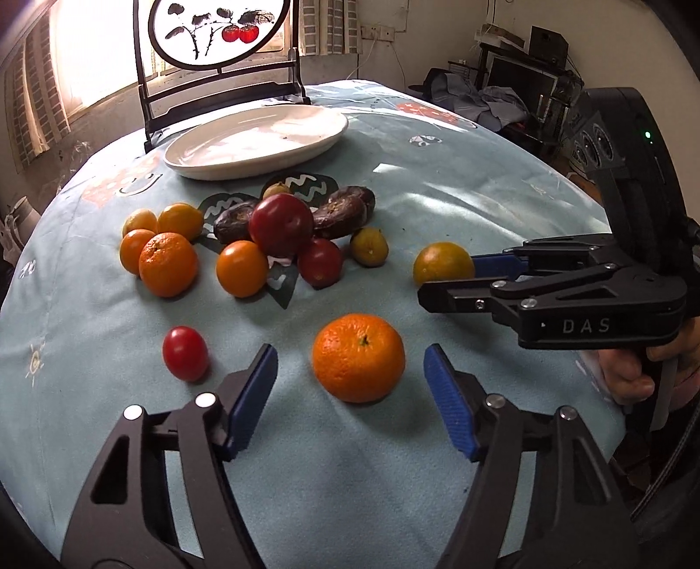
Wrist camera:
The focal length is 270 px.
If air were blown at the small red tomato at x=186, y=354 from the photo's middle outward, which way would the small red tomato at x=186, y=354 be pushed, left or right? -> left
To move the small red tomato at x=186, y=354 away from the middle of the image, do I slide it left or right? -> left
Ranked by vertical place in the image, with rank 1 nearest the top edge, which of the dark red apple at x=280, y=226 or the small red tomato at x=186, y=354 has the higher-numbered rank? -> the small red tomato
